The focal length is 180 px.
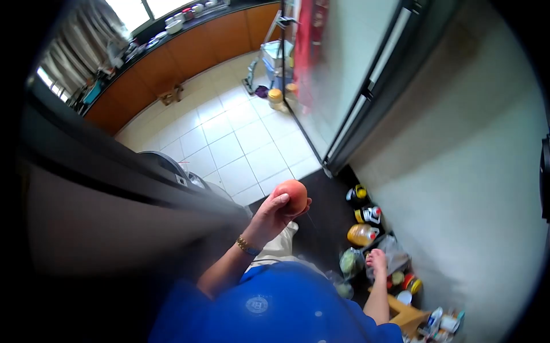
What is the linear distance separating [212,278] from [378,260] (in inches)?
24.20

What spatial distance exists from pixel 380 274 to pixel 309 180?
3.814 ft

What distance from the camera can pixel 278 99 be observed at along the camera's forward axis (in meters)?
1.730

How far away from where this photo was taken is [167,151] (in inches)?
64.83

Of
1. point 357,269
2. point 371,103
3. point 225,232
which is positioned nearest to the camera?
point 371,103

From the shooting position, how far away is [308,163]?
5.239 ft

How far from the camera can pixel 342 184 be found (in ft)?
5.121

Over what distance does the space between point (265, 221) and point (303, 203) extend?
0.308ft

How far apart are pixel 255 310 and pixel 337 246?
138.4 cm

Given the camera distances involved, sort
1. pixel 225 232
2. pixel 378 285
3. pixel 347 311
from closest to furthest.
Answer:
1. pixel 347 311
2. pixel 378 285
3. pixel 225 232

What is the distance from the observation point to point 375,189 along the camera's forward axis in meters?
1.207

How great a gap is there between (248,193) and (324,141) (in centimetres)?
82.7

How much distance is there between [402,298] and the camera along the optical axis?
929 millimetres

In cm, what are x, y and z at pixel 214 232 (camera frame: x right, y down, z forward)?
(-40.3, 31.3, 92.2)

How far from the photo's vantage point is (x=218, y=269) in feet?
1.150

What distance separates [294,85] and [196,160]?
1.225 meters

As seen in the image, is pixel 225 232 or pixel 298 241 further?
pixel 298 241

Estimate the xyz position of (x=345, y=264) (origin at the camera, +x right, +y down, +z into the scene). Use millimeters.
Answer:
(504, 717, 1271)

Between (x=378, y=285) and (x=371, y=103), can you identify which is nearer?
(x=378, y=285)

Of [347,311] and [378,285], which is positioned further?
[378,285]

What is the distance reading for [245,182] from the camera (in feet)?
5.142

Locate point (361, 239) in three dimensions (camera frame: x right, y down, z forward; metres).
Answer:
(0.589, 0.474, 1.196)

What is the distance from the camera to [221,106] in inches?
72.09
